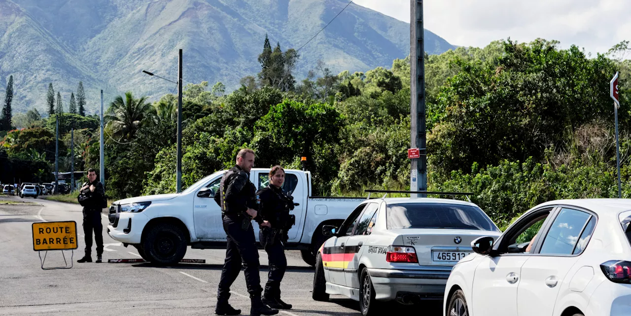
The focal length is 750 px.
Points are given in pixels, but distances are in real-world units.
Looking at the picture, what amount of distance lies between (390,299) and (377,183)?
2167 cm

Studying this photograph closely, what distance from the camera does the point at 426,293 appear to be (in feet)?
26.1

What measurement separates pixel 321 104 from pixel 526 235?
2204cm

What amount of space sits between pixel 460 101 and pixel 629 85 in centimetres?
2855

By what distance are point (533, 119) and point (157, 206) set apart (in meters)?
15.1

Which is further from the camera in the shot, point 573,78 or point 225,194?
point 573,78

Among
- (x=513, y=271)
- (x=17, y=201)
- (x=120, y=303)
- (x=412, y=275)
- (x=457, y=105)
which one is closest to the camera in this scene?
(x=513, y=271)

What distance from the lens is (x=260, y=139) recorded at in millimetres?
33031

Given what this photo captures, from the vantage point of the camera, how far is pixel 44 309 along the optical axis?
923 centimetres

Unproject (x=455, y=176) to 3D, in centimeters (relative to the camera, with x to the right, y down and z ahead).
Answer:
(378, 50, 2023)

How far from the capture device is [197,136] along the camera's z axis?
43.4 m

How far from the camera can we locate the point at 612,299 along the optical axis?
4.27 m

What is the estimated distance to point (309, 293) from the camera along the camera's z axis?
36.5ft

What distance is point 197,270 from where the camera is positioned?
1409 centimetres

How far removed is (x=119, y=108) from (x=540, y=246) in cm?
6789

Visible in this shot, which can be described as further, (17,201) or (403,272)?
(17,201)

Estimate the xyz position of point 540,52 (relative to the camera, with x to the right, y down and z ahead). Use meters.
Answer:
(8.37, -3.94, 27.94)

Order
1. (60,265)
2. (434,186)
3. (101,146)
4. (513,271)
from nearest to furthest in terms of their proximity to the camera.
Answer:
(513,271), (60,265), (434,186), (101,146)

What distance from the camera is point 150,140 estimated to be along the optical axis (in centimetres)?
5597

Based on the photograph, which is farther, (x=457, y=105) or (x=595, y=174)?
(x=457, y=105)

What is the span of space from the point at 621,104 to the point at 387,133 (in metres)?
9.31

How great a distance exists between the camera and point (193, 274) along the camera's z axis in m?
13.5

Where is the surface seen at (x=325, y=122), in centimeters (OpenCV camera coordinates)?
(45, -158, 3309)
